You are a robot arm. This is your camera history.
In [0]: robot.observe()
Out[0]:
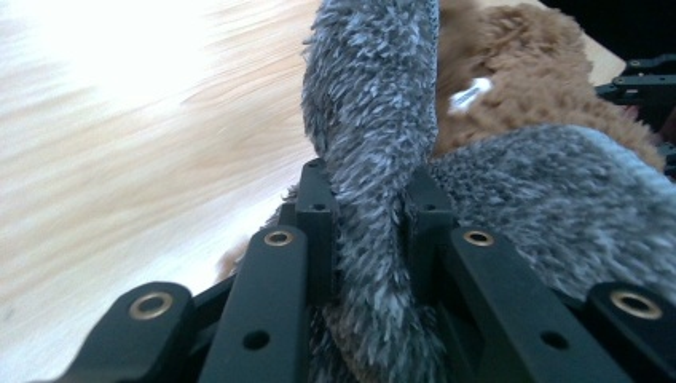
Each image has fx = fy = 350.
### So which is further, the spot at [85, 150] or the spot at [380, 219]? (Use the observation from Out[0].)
the spot at [85, 150]

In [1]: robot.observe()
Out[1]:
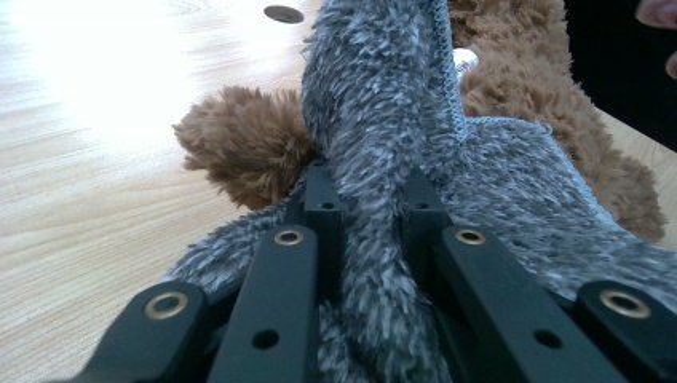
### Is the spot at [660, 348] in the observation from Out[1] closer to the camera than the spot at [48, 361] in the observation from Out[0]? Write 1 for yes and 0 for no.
1

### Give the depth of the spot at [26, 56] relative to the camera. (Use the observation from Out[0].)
9.9 inches

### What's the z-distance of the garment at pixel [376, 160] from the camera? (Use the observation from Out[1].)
3.6 inches

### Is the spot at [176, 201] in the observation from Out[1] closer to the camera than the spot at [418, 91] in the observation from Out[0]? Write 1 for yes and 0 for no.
0

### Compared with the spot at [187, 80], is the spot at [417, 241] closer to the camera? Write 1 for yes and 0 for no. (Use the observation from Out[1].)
1

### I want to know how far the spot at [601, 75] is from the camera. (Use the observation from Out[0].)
16.2 inches

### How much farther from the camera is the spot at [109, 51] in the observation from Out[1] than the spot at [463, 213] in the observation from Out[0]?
7.6 inches

